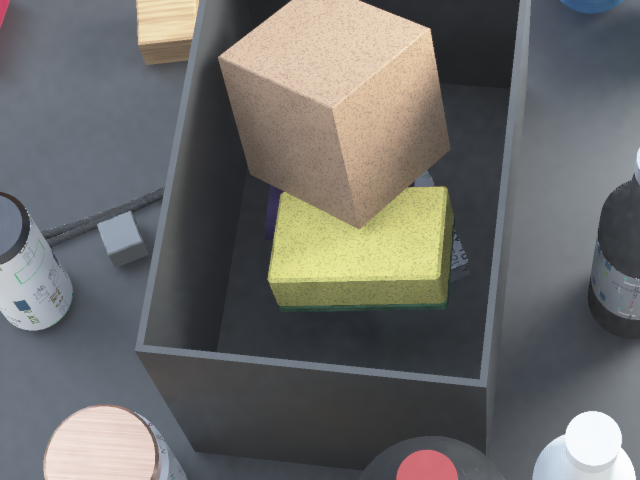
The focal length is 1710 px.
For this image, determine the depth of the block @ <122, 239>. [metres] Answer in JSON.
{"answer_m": 1.212}
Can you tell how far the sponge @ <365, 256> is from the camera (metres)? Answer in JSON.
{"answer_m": 1.055}
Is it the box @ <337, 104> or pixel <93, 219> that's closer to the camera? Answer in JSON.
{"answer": "box @ <337, 104>"}
